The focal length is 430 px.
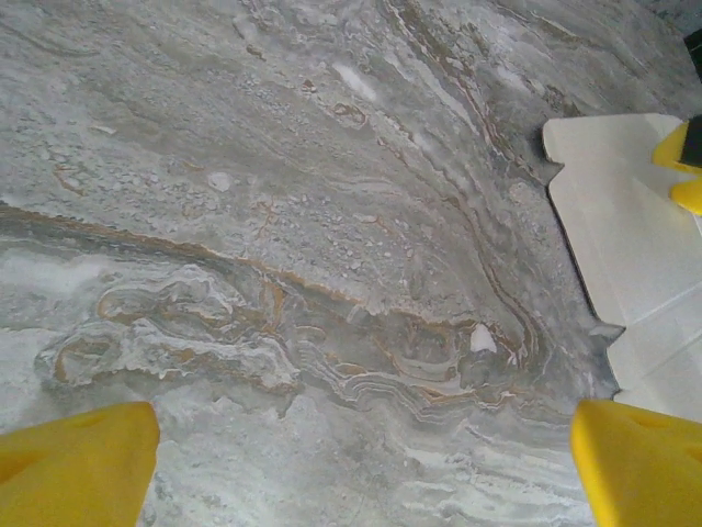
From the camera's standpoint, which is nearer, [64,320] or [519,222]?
[64,320]

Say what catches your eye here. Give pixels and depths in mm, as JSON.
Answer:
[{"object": "box", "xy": [631, 242], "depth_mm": 378}]

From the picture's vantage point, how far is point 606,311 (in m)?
0.337

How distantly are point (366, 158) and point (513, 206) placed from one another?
4.85 inches

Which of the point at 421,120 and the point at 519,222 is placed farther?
the point at 519,222

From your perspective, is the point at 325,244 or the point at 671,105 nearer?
the point at 325,244

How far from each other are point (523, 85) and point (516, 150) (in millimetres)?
70

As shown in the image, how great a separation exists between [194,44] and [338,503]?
241mm

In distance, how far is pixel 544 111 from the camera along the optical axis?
362 mm

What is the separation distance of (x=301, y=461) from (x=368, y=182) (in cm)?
15.4

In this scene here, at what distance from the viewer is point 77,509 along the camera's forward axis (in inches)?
2.73

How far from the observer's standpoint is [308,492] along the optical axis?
0.197 m

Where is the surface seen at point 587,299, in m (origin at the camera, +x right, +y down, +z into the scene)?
(0.178, 0.027, 0.329)

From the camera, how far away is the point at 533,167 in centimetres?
33.6

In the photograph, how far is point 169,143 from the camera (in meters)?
0.204

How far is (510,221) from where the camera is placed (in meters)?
0.308

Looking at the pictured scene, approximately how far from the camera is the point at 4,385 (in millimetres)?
155

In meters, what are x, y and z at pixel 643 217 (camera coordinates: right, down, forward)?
(0.268, -0.043, 0.399)
